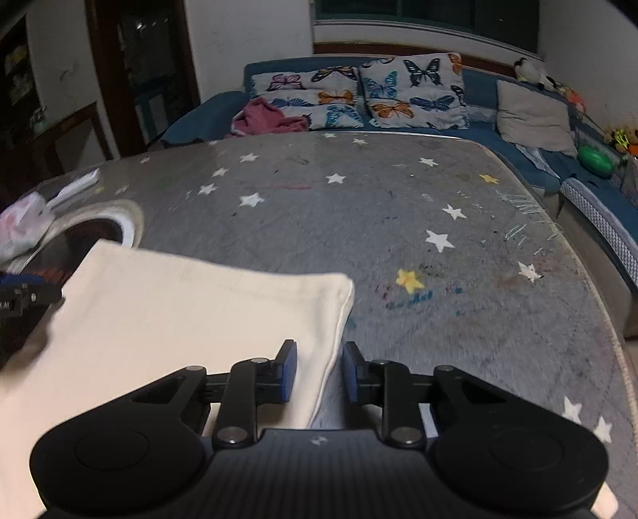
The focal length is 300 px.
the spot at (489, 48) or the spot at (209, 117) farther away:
the spot at (489, 48)
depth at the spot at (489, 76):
1.30m
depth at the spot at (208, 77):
1.54m
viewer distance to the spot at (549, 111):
1.24m
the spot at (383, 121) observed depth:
1.39m
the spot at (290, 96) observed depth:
1.38m
